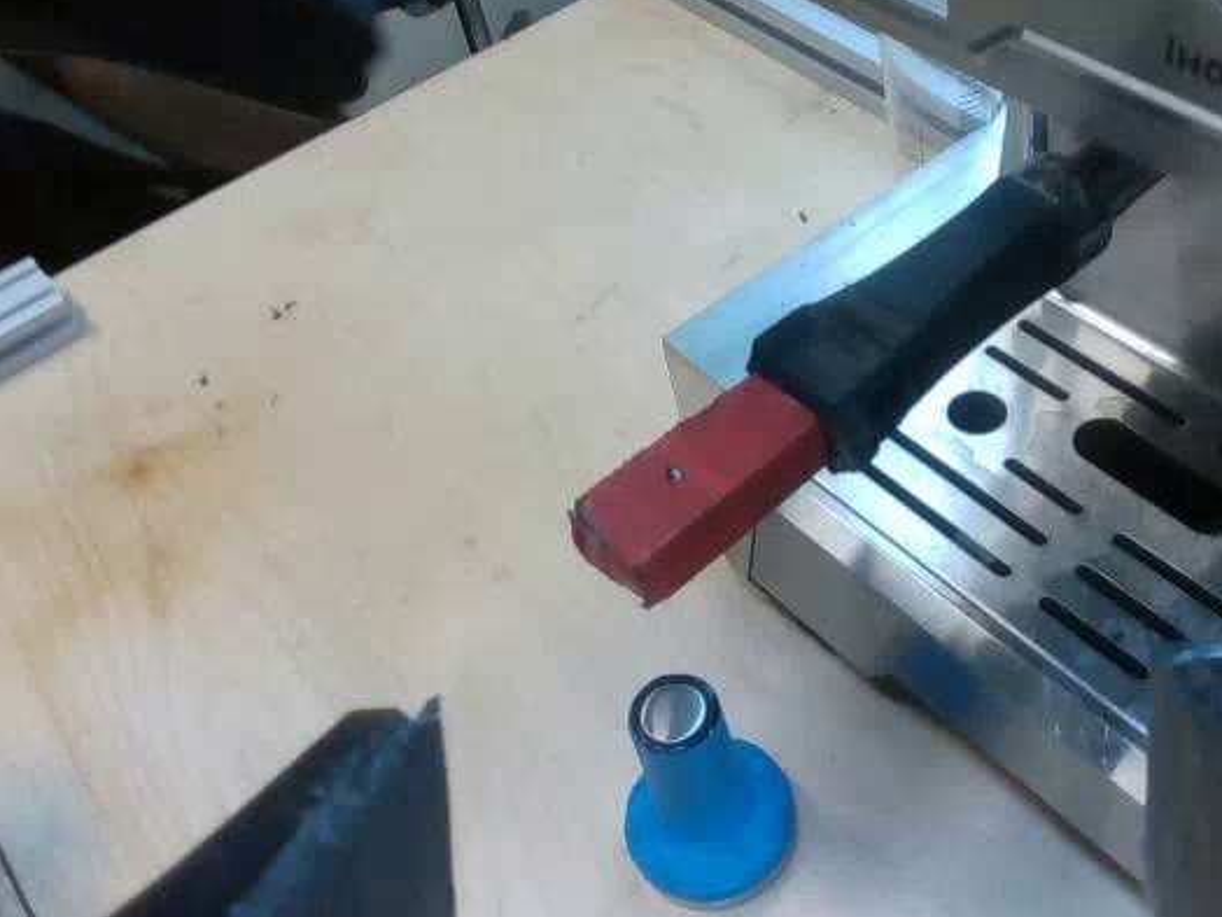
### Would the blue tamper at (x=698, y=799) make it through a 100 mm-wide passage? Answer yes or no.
yes

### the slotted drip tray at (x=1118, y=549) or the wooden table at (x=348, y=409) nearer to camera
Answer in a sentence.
Depth-wise, of the slotted drip tray at (x=1118, y=549) and the wooden table at (x=348, y=409), the nearer is the slotted drip tray.

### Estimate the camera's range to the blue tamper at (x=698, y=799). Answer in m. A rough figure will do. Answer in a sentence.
The distance between the lens and the blue tamper at (x=698, y=799) is 0.39 m.

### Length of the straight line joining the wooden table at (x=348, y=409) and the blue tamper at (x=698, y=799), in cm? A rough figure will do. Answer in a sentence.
The distance separating the wooden table at (x=348, y=409) and the blue tamper at (x=698, y=799) is roughly 26 cm.

